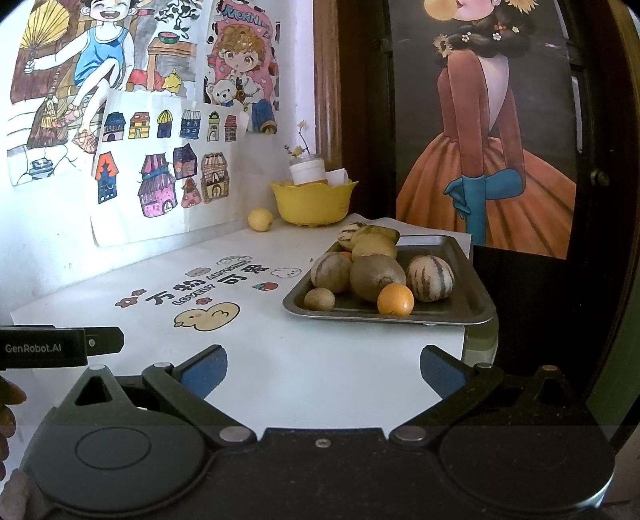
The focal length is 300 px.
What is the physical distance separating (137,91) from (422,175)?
812mm

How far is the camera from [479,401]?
0.061m

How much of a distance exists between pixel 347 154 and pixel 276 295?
0.599 metres

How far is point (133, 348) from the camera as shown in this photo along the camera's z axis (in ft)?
0.735

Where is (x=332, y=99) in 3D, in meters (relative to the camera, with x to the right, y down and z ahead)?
(0.024, -0.477, 0.704)

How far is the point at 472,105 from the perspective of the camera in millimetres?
713

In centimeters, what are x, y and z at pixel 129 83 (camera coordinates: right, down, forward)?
(-32.7, -32.6, 34.3)

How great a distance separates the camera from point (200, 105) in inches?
19.05

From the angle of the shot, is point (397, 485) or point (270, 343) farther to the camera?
point (270, 343)

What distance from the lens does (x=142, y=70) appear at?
354 mm

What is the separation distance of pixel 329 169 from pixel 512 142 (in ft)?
1.852

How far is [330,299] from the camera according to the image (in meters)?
0.283

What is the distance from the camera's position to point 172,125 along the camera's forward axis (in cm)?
44.2

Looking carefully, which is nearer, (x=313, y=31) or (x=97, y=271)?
(x=97, y=271)

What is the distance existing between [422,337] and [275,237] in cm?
43.4

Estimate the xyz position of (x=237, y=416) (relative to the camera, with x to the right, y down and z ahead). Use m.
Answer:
(-0.054, 0.086, 0.165)

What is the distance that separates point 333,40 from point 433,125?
0.398 metres

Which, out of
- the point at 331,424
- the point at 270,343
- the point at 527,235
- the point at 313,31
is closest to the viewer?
the point at 331,424

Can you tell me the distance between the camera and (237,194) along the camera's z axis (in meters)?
0.637

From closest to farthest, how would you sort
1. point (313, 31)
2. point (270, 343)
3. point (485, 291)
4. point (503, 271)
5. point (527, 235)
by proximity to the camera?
1. point (270, 343)
2. point (485, 291)
3. point (313, 31)
4. point (527, 235)
5. point (503, 271)

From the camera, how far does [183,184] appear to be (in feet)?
1.619

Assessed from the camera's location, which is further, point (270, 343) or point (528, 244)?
point (528, 244)

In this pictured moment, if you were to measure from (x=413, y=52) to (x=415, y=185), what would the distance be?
46.2 cm
